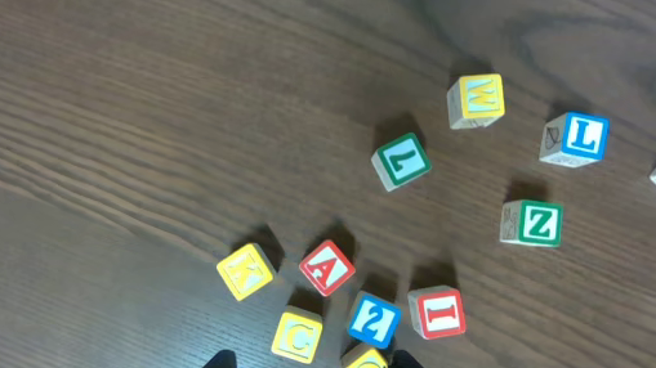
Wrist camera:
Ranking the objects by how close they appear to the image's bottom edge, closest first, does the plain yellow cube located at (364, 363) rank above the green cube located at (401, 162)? Yes
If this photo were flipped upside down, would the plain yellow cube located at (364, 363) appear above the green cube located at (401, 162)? Yes
